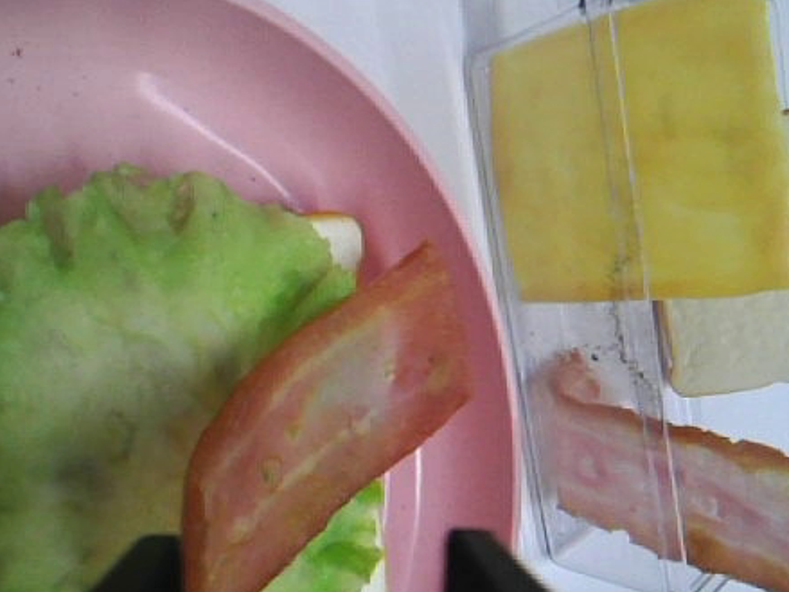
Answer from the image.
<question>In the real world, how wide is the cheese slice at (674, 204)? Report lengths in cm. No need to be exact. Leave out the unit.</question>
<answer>8</answer>
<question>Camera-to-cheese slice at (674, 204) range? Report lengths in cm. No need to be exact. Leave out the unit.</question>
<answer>24</answer>
